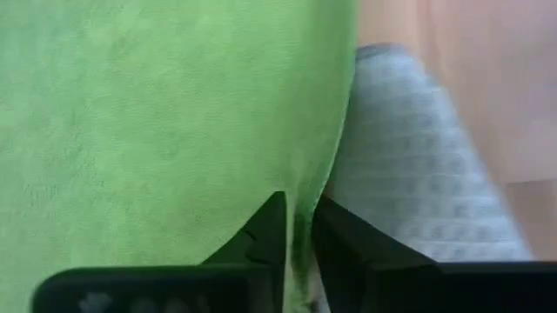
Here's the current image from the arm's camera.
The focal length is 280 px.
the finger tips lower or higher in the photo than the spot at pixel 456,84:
Lower.
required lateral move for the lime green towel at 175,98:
Left.
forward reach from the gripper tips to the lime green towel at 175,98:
3.5 centimetres.
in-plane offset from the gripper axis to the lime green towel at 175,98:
5.7 centimetres left and 3.5 centimetres up.
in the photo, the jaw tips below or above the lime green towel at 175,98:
Below.
